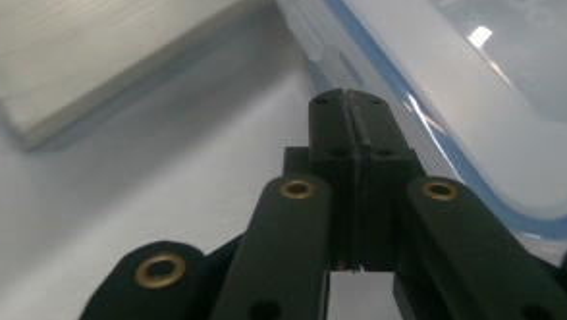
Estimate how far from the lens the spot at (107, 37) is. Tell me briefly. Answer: Close to 181 mm.
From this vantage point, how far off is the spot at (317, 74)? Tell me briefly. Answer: The depth is 181 mm.
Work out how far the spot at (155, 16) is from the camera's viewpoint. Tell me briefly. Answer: That's 185 mm.
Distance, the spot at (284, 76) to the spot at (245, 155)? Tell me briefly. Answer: Roughly 42 mm in a straight line.
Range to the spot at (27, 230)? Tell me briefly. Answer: About 158 mm.
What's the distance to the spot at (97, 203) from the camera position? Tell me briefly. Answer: The depth is 162 mm.
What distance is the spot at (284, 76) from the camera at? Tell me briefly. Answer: About 186 mm.
